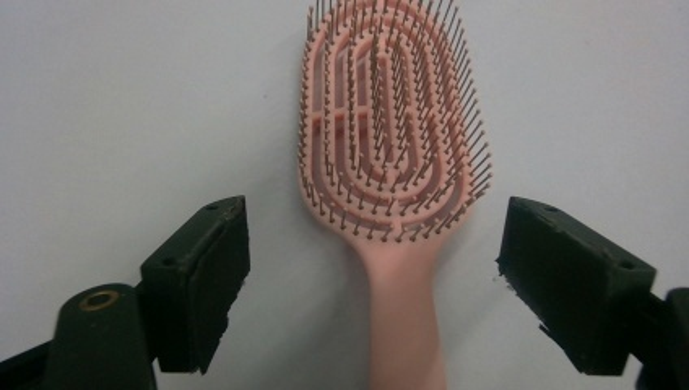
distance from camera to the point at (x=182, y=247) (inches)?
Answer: Roughly 2.8 inches.
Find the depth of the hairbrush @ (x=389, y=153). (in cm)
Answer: Roughly 12.7 centimetres.
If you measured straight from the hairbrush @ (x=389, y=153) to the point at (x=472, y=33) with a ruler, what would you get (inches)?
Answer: Roughly 3.9 inches.
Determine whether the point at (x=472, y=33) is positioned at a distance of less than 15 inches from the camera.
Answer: Yes.
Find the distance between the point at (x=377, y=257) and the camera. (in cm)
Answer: Roughly 12.1 centimetres.
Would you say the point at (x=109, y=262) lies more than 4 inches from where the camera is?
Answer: Yes.
